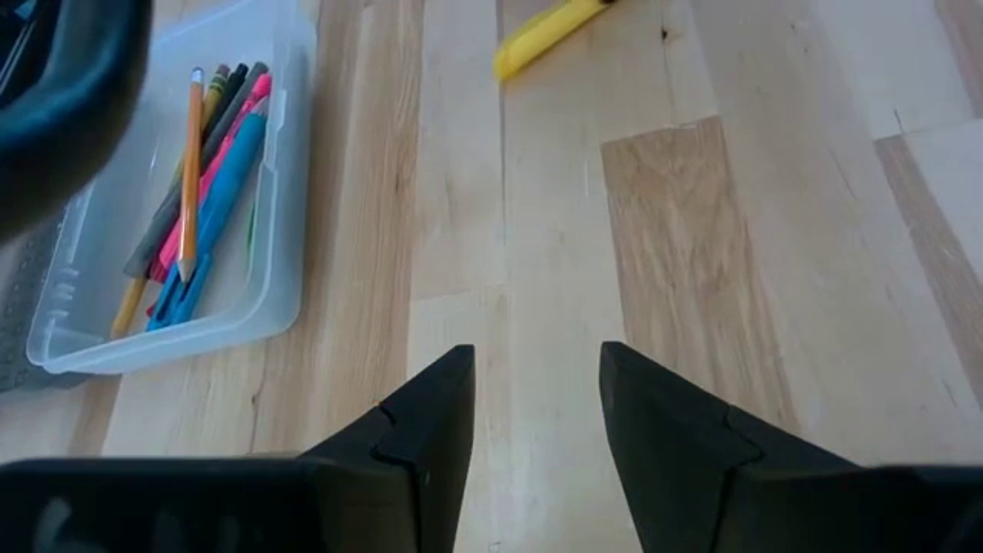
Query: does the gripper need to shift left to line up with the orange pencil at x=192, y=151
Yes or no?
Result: yes
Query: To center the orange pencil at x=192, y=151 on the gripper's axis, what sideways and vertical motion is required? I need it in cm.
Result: 18.6 centimetres to the left, 2.9 centimetres up
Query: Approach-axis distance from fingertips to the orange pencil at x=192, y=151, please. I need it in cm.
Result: 19.7 centimetres
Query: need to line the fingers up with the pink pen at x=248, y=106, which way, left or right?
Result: left
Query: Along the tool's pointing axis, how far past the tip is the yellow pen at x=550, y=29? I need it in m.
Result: 0.164 metres
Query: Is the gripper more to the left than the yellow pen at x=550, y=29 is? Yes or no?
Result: yes
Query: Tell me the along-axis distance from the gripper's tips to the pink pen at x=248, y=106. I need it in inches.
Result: 8.4 inches
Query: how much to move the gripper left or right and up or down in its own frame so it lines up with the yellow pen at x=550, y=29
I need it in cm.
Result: 1.5 centimetres to the right, 8.7 centimetres up
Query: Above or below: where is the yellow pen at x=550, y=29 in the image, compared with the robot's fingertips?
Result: above
